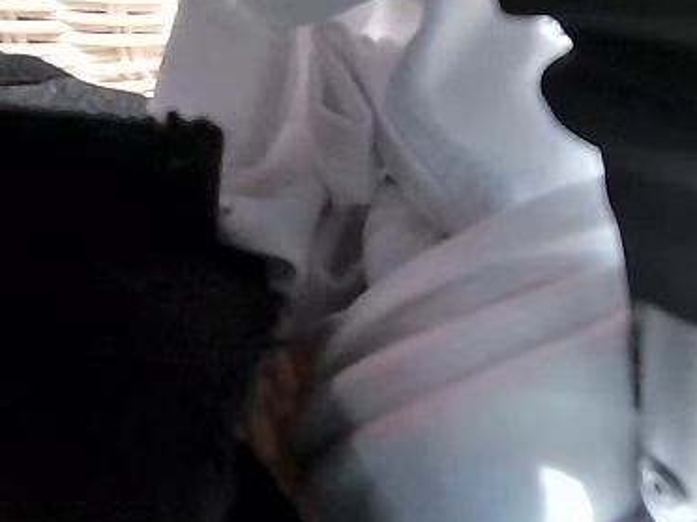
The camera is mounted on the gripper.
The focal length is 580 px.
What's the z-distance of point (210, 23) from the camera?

~0.108 m

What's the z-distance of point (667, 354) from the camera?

~0.074 m

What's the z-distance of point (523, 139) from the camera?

~0.099 m

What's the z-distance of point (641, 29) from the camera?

~0.053 m

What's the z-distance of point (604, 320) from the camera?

~0.083 m

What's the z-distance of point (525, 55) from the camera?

~0.099 m

